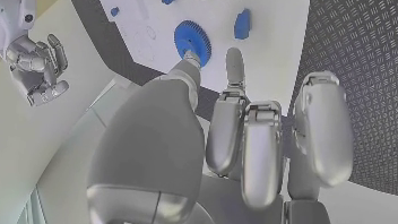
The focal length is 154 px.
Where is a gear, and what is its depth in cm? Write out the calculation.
Location: (190, 35)
Endpoints: (174, 33), (211, 51)
Apparent size = √((211 − 174)² + (51 − 33)²) = 41 px
Physical size ≈ 5.4 cm
Depth = focal length × physical size ÷ apparent size = 154 × 5.4 ÷ 41 = 20.3 cm
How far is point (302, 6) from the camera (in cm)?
11.0
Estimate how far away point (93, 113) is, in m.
1.422
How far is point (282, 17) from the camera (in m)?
0.127
